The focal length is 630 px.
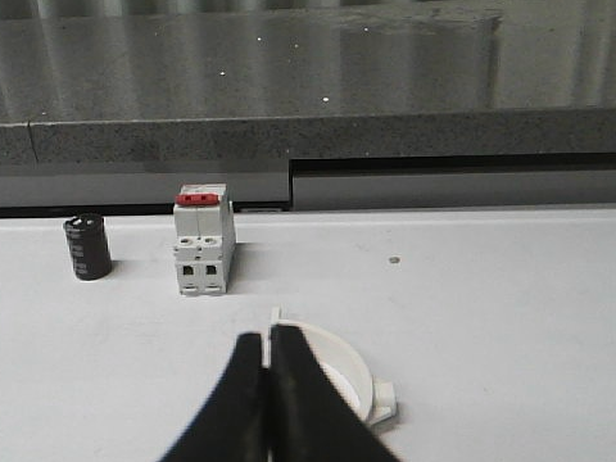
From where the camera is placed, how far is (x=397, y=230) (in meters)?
0.555

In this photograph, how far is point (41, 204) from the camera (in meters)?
0.596

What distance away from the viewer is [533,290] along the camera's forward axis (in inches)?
18.55

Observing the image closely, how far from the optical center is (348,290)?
475mm

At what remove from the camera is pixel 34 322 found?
0.445 meters

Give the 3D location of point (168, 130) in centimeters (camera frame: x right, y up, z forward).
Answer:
(-12.1, 8.7, 53.9)

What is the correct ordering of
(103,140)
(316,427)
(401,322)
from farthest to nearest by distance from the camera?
(103,140), (401,322), (316,427)

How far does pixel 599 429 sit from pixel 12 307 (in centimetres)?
39.4

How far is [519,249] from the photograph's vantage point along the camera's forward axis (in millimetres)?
523

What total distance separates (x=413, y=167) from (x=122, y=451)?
1.190 ft

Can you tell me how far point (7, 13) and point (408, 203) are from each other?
865 millimetres

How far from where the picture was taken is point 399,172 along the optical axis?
0.585 m

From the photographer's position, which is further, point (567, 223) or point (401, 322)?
point (567, 223)

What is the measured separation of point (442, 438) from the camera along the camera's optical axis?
35.0cm

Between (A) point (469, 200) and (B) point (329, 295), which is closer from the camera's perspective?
(B) point (329, 295)

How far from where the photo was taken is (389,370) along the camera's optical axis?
0.398 m

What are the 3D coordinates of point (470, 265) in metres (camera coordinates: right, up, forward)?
(0.125, -0.026, 0.502)

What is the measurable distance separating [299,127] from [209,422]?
0.469 meters

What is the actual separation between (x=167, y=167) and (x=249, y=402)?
0.505 m

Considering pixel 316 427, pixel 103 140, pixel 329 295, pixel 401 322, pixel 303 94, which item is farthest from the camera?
pixel 303 94

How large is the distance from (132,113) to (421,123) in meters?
0.253

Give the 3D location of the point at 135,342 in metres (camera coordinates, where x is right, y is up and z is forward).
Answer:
(-0.117, -0.075, 0.425)
